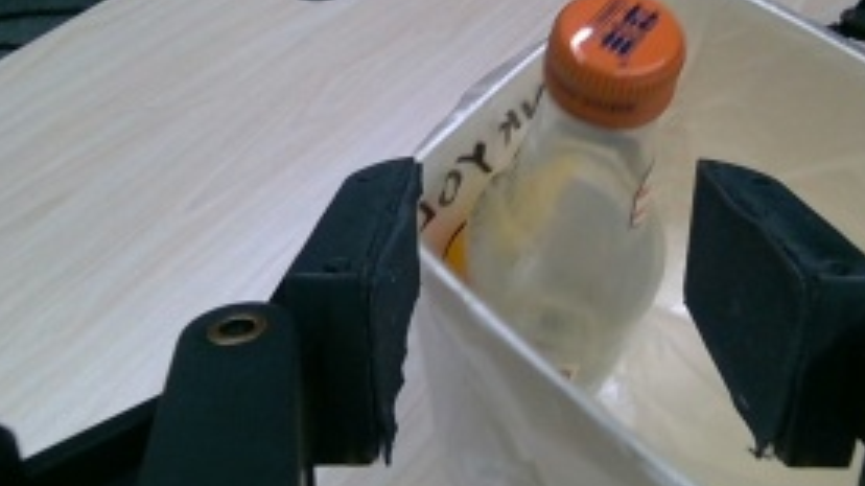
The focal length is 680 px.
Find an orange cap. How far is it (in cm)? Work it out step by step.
Location: (615, 48)
Endpoints: (549, 39), (676, 75)
Size in the image = sqrt((676 - 549)^2 + (75 - 39)^2) = 132 px
Physical size: about 2.7 cm
Distance = focal length * physical size / size in the image = 680 * 2.7 / 132 = 13.9 cm
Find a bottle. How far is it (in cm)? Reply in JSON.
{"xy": [565, 233], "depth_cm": 16.9}
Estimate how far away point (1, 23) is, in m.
1.282
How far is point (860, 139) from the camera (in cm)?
24.6
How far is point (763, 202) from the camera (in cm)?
9.0
